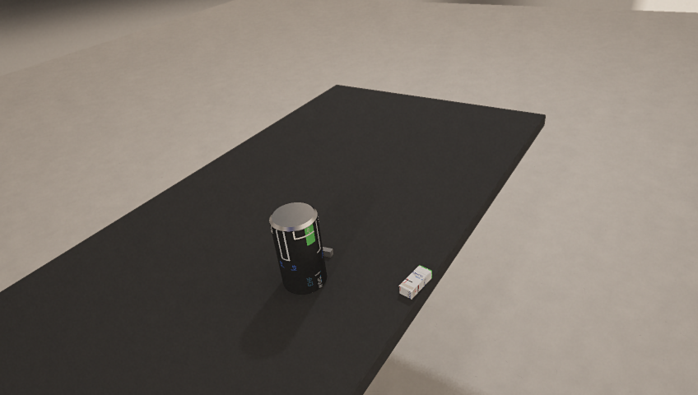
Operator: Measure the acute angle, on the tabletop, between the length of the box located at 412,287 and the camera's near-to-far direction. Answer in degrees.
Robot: 43
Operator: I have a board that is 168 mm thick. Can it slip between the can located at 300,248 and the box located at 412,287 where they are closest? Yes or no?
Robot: No.
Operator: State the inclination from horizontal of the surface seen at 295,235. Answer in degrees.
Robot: 90
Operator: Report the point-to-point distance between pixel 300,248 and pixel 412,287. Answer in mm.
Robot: 164
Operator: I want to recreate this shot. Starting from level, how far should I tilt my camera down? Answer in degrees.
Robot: 33
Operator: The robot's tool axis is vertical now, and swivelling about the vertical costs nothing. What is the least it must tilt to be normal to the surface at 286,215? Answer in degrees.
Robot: 0
